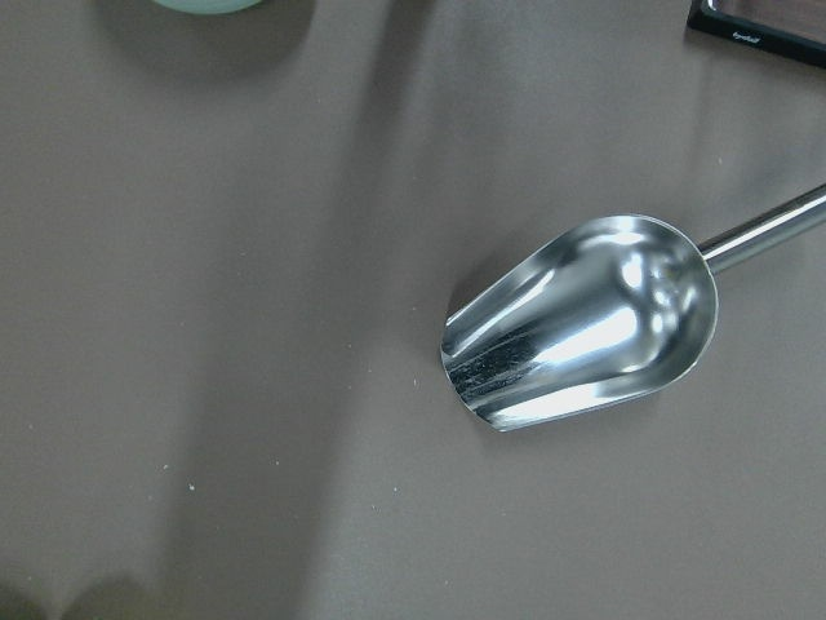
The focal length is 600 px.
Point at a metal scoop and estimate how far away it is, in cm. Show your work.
Pixel: (603, 317)
Edge pixels: (618, 215), (664, 385)
Span in pixels = sqrt((664 - 618)^2 + (385 - 215)^2) = 176 px
True span: about 9.6 cm
Distance = focal length * true span / span in pixels = 600 * 9.6 / 176 = 32.7 cm
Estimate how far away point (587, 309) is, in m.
0.33
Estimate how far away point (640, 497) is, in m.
0.35
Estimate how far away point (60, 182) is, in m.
0.35
